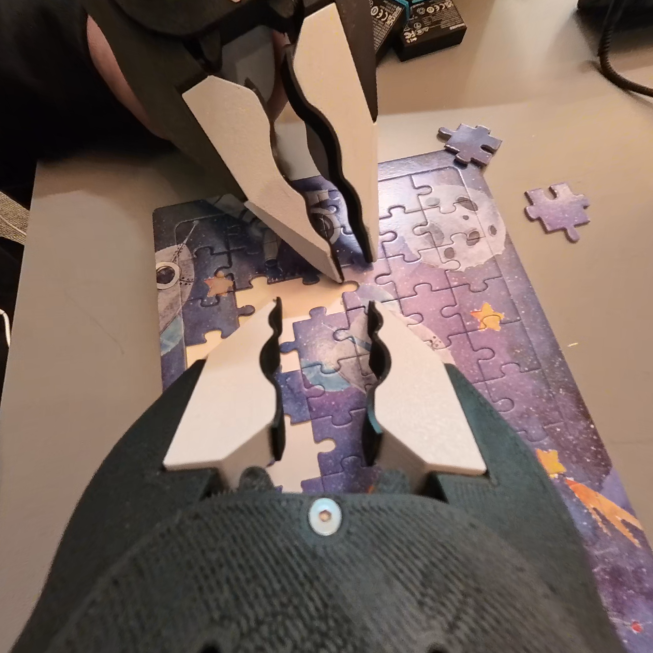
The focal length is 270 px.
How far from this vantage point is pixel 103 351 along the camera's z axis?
15.8cm

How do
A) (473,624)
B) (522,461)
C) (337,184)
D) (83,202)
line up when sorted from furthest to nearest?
(83,202), (337,184), (522,461), (473,624)

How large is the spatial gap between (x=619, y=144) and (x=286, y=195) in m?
0.23

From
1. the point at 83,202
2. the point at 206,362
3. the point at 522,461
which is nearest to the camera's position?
the point at 522,461

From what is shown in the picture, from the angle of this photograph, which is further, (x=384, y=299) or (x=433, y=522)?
(x=384, y=299)

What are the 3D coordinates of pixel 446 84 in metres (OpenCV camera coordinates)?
(0.087, -0.178, 0.201)

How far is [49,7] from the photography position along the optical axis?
0.14 metres

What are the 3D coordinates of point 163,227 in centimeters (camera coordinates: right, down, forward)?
(-10.6, -6.4, 17.8)

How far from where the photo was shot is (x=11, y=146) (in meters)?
0.19

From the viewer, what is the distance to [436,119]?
193mm

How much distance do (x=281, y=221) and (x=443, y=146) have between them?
0.456ft

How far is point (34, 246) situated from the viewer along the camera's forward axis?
17.8 centimetres

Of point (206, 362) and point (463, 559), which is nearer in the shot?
point (463, 559)

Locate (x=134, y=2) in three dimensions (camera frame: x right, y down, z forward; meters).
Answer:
(-0.060, -0.102, 0.086)

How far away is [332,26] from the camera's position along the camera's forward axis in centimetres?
10.4

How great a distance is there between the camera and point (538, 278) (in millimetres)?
159

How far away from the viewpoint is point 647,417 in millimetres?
137

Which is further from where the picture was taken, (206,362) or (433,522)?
(206,362)

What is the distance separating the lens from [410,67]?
0.21 metres

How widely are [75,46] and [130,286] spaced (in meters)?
0.13

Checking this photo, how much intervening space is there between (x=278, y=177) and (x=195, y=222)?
0.09 m

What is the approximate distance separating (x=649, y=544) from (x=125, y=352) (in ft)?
0.90

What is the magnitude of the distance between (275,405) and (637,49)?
0.35 m
